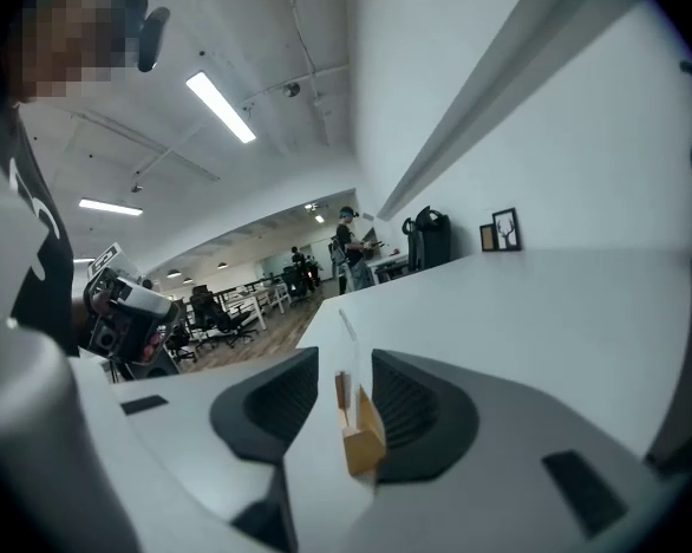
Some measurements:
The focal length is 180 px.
| depth of point (407, 280) | 0.8 m |
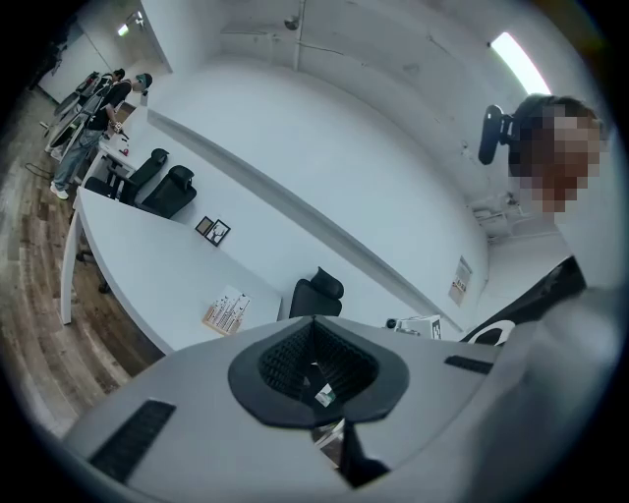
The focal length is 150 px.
| depth of point (308, 211) | 1.2 m |
